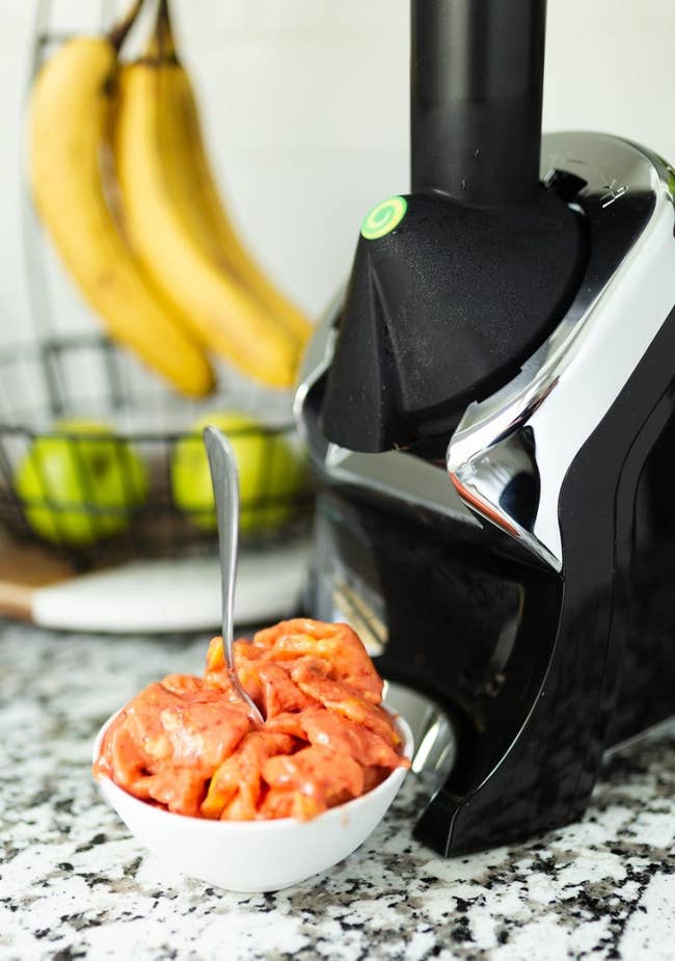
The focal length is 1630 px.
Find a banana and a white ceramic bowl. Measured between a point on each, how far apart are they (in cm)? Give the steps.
Banana: pixel (188, 238), depth ≈ 84.6 cm
White ceramic bowl: pixel (255, 839), depth ≈ 56.7 cm
Difference across the image ≈ 25.5 cm
Depth difference = 84.6 - 56.7 = 27.9 cm
Straight-line distance = √(difference across the image² + depth difference²) = √(25.5² + 27.9²) = 37.8 cm
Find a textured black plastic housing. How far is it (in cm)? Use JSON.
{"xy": [446, 313], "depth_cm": 60.3}
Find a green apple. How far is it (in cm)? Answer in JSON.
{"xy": [254, 474], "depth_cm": 85.9}
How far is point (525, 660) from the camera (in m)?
0.63
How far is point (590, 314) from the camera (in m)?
0.60
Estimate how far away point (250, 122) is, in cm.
96.4
